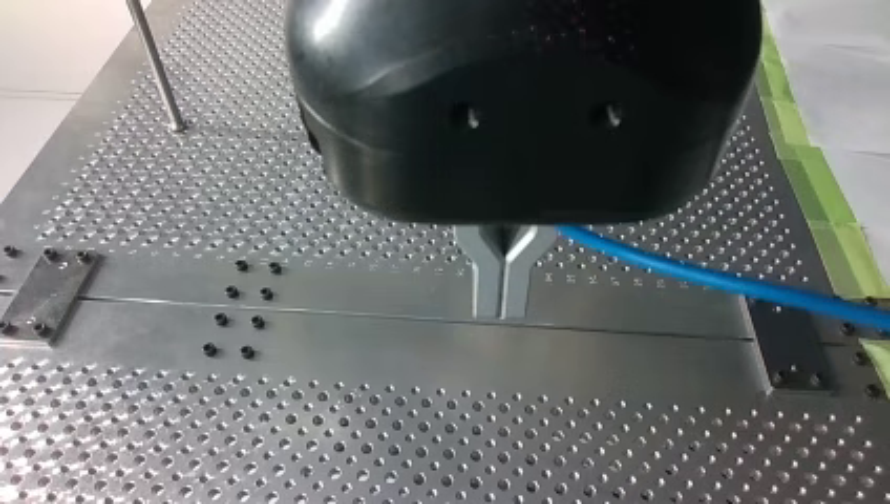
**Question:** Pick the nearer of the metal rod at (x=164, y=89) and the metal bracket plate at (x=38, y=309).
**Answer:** metal bracket plate

